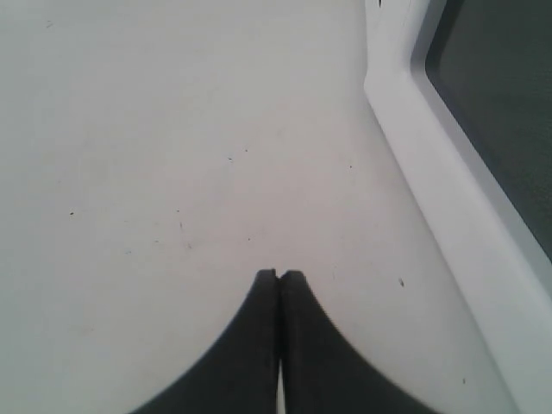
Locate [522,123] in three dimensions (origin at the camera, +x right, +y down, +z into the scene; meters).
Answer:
(0.117, -0.030, 0.203)

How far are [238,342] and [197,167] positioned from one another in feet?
0.78

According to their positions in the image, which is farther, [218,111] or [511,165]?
[218,111]

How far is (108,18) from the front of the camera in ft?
1.43

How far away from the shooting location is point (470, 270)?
0.23 m

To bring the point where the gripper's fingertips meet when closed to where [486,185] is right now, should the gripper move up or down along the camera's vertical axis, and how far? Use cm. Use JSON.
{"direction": "up", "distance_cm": 3.3}

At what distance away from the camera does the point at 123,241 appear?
26.5 centimetres

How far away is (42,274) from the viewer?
0.25 meters

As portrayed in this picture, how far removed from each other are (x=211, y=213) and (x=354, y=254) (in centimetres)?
9.7

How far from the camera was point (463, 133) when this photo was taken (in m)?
0.24

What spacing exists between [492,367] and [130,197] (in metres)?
0.24

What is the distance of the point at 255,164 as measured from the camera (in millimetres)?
314

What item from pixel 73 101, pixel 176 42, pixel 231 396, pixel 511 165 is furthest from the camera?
pixel 176 42

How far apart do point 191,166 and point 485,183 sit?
0.19 metres

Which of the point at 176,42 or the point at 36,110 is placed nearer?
the point at 36,110

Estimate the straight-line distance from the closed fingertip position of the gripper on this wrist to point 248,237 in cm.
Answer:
15.4

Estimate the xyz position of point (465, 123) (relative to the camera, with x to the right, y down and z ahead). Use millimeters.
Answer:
(109, -37, 244)

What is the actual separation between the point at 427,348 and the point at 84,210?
22.4 cm

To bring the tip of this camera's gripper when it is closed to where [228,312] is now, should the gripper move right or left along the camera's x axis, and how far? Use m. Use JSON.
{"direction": "left", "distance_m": 0.027}

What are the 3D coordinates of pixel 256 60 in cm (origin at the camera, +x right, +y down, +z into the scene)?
(-1.7, -12.0, 40.1)

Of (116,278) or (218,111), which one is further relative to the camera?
(218,111)

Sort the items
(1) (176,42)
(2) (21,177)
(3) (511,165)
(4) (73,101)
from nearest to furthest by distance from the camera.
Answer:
(3) (511,165), (2) (21,177), (4) (73,101), (1) (176,42)

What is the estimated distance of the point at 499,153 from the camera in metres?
0.22

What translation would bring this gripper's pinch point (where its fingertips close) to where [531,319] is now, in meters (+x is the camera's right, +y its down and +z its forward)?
(0.108, 0.024, 0.063)

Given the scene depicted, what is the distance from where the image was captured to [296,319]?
8.8 centimetres

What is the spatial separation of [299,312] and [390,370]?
15.9cm

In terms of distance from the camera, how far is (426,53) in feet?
0.91
